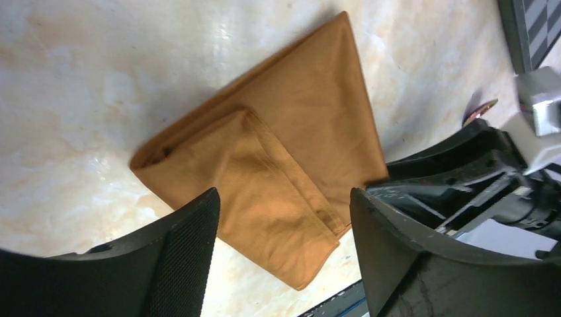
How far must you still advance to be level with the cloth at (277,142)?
Still 2.5 in.

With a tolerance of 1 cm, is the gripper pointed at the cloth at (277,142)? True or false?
False.

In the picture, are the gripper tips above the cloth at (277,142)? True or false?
False.

